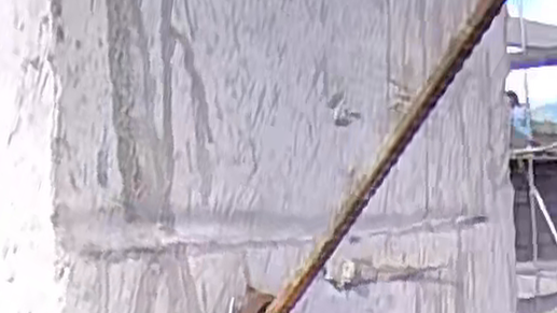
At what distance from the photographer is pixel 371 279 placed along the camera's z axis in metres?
0.553

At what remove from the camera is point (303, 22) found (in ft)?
1.660

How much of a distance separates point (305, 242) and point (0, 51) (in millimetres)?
210

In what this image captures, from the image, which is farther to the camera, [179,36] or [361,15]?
[361,15]

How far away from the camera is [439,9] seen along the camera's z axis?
598 mm

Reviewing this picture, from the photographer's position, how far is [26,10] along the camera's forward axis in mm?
441

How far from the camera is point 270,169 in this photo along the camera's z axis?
0.494 meters

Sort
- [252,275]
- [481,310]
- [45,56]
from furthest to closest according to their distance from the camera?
[481,310], [252,275], [45,56]

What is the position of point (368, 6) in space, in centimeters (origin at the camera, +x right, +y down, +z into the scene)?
(6.1, -10.0, 54.8)

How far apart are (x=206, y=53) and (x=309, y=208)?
0.396 ft

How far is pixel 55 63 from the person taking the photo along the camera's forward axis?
42.2 centimetres

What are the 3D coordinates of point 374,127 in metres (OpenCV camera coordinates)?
(0.066, -0.020, 0.558)

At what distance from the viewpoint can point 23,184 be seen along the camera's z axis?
0.446 meters

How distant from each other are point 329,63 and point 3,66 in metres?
0.194

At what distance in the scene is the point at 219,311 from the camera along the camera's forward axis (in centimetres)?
46.3

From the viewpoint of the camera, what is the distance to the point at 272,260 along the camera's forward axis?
1.602 feet

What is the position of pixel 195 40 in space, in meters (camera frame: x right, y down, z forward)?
(-0.046, -0.065, 0.460)

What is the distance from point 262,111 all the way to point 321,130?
0.051 meters

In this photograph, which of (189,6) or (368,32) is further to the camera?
(368,32)

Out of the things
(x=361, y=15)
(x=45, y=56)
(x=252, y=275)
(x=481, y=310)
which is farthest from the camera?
(x=481, y=310)

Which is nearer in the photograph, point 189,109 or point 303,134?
point 189,109

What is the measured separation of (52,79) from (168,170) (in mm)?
78

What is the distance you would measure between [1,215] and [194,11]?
156 millimetres
